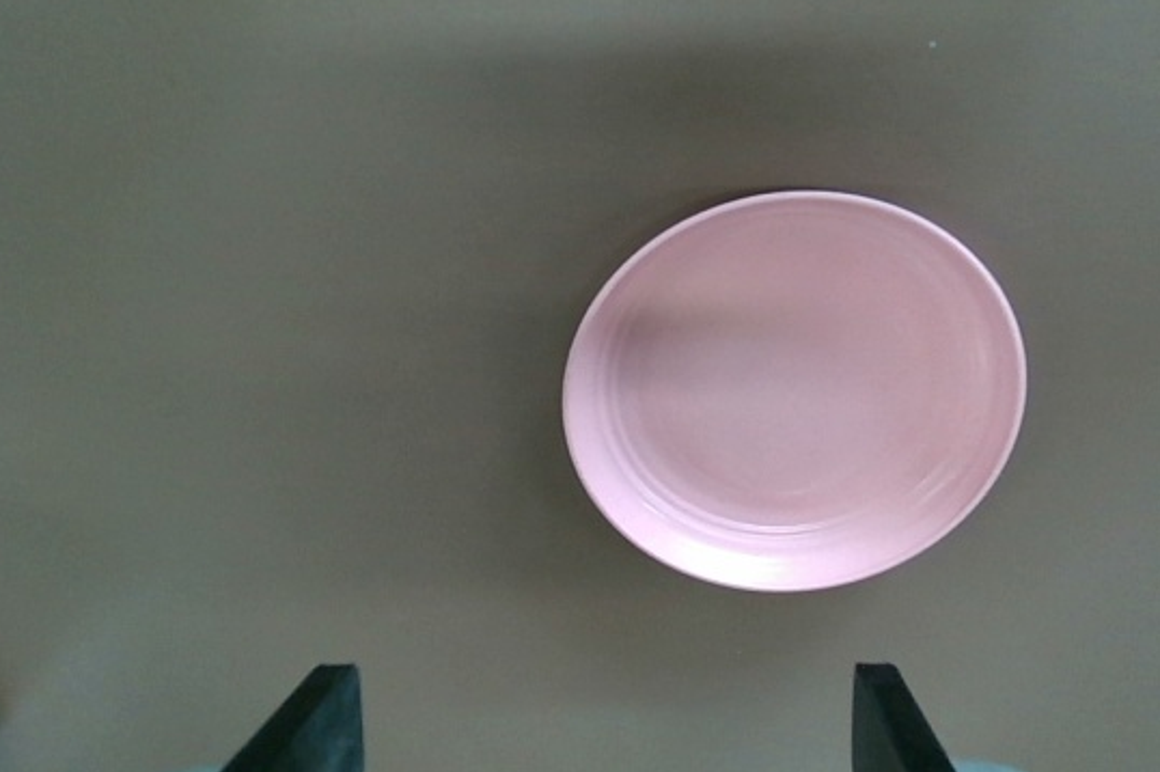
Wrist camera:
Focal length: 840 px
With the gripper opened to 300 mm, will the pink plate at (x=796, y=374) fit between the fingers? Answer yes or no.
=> yes
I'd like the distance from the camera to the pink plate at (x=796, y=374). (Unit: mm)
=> 376 mm
